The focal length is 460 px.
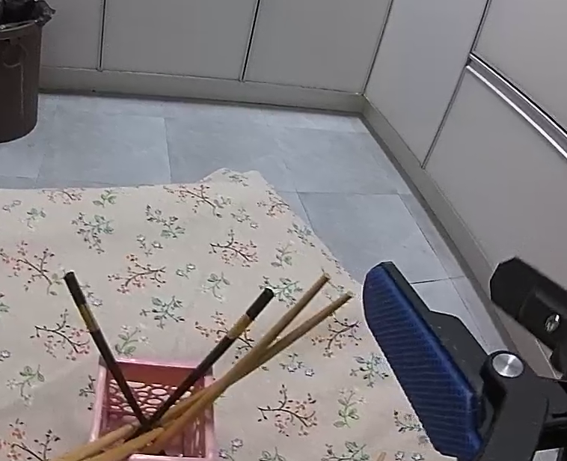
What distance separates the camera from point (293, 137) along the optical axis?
129.6 centimetres

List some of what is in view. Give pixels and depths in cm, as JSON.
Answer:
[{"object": "floral tablecloth", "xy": [104, 237], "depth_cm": 47.9}]

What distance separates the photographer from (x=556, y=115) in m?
0.754

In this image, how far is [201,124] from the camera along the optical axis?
1220mm

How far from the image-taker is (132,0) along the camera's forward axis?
1.014 m

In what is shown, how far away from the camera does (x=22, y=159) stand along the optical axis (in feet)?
3.031

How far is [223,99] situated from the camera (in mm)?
1308

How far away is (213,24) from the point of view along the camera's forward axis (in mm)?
1127

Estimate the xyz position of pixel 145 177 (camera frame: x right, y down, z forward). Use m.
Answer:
(-0.311, -0.117, 1.004)

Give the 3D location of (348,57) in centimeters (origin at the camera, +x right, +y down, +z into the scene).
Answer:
(21.0, -50.6, 131.7)

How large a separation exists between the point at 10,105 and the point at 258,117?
2.303 ft

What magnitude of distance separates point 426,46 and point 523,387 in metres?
1.188

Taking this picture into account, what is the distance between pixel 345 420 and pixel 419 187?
2.915ft

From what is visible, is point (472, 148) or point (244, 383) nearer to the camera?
point (244, 383)

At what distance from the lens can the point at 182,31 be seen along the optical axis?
3.661 ft

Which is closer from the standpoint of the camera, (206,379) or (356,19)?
(206,379)

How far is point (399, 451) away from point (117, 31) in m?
1.125

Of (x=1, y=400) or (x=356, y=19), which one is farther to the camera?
(x=356, y=19)
